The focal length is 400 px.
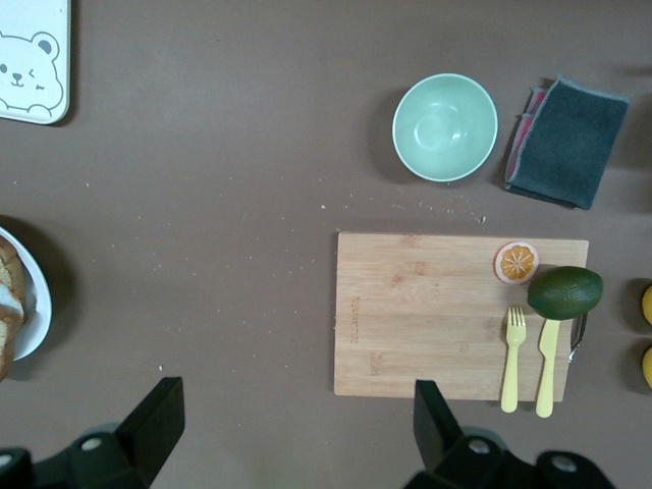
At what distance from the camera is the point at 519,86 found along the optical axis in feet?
1.60

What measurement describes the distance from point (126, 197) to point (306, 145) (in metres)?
0.26

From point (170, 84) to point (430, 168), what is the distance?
347mm

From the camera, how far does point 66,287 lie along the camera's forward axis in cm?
56.5

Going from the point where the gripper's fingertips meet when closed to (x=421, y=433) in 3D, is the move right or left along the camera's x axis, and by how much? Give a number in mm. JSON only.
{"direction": "right", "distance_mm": 43}

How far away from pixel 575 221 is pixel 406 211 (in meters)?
0.22

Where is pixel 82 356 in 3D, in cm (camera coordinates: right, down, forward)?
(-37.0, 16.5, 58.7)

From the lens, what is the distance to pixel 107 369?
59.0 centimetres

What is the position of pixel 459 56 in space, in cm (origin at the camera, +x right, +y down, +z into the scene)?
(16.3, -23.5, 48.4)

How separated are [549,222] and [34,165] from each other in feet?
2.29

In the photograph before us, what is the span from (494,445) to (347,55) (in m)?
0.48

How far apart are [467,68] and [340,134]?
0.577 ft

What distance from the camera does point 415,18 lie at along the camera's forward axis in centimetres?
47.7

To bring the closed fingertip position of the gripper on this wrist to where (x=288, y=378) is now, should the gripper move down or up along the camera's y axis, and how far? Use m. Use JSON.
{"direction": "down", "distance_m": 0.136}

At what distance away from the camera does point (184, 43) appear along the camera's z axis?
1.611 ft

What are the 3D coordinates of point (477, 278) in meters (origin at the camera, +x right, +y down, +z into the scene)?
(0.199, 0.043, 0.526)

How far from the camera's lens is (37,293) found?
0.54m

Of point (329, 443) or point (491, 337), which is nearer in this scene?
point (491, 337)

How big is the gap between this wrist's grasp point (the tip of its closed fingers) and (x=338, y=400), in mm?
457

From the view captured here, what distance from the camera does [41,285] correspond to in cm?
53.2

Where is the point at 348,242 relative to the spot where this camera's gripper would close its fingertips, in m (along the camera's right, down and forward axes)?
(0.038, -0.064, 0.360)

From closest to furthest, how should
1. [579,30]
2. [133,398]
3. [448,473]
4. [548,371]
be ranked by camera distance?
[448,473]
[579,30]
[548,371]
[133,398]

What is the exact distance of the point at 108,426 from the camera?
1.996ft

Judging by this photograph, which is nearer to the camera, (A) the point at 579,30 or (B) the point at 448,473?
(B) the point at 448,473

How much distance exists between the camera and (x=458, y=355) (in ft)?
1.81

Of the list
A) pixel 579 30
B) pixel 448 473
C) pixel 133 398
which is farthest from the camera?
pixel 133 398

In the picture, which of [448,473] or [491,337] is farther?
[491,337]
